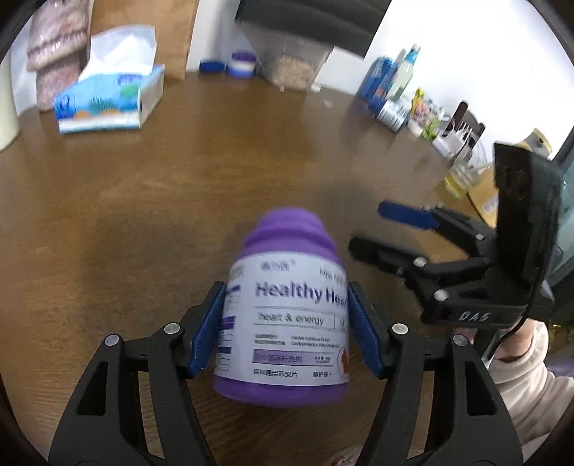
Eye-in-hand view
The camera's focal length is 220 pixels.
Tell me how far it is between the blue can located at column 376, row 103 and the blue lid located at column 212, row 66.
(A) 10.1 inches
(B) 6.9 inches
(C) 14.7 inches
C

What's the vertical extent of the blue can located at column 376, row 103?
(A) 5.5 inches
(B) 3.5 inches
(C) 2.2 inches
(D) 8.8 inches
A

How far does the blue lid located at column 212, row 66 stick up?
0.7 inches

